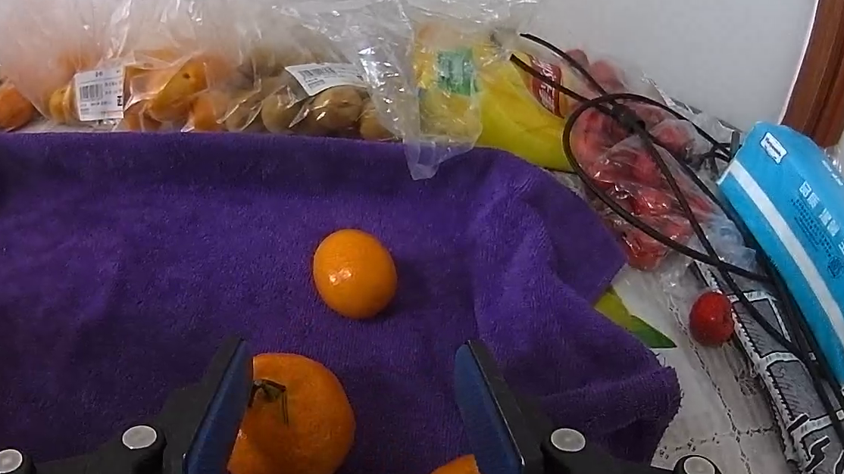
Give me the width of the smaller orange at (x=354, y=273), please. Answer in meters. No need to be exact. 0.03 meters.
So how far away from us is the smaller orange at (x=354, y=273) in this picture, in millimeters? 175 millimeters.
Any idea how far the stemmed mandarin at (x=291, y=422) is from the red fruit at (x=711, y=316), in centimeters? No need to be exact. 20 centimeters.
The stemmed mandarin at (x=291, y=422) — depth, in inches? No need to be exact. 5 inches.
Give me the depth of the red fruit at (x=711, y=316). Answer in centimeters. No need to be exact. 17 centimeters.
